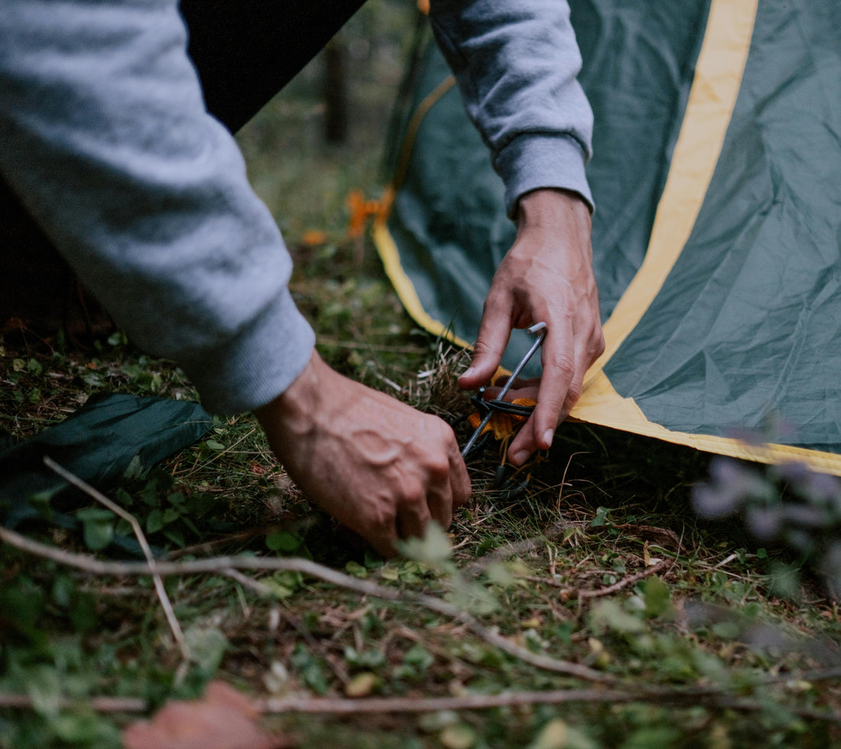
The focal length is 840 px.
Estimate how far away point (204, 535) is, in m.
0.612
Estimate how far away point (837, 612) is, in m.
0.633
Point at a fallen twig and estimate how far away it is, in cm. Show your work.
Pixel: (143, 546)
Endpoints: (47, 455), (188, 661)
Apparent size = sqrt((188 - 47)^2 + (661 - 455)^2) = 250 px
Actual size ≈ 16.0 cm
Distance from the camera = focal length * actual size / apparent size = 840 * 16.0 / 250 = 53.8 cm
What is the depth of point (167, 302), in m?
0.500
